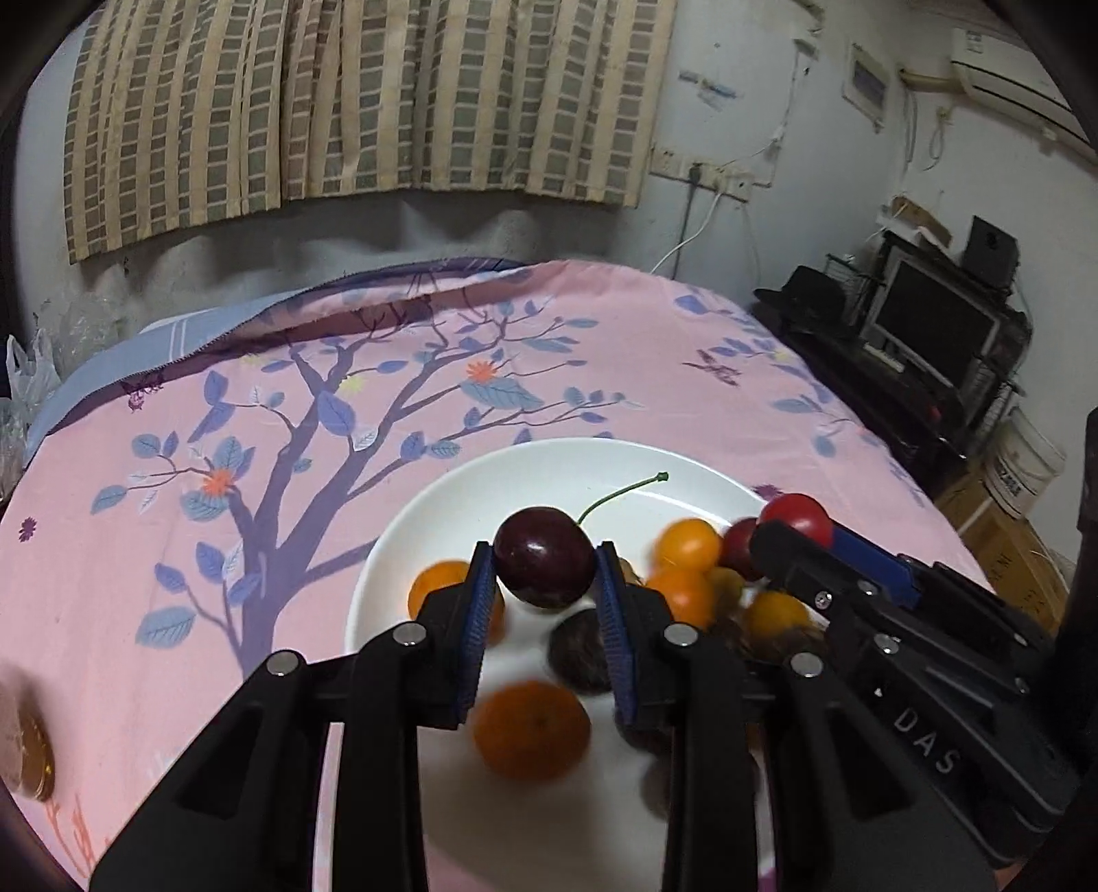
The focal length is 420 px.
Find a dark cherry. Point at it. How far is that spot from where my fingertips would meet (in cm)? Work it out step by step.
Where the fingertips would meet: pixel (542, 562), depth ≈ 13.1 cm
Dark cherry: pixel (543, 552), depth ≈ 10.6 cm
Ahead = object depth − fingertip depth = 10.6 − 13.1 = -2.5 cm
Right of the fingertips ≈ 0.0 cm
Down from the fingertips ≈ -0.9 cm
Total distance = √(ahead² + right² + down²) = √((-2.5)² + 0.0² + (-0.9)²) = 2.7 cm
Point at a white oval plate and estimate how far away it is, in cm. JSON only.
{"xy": [585, 810], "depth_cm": 12.3}
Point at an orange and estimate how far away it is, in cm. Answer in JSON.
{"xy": [532, 732], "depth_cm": 12.2}
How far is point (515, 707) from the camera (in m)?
0.130
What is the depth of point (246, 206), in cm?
52.7
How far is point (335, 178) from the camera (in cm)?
62.1
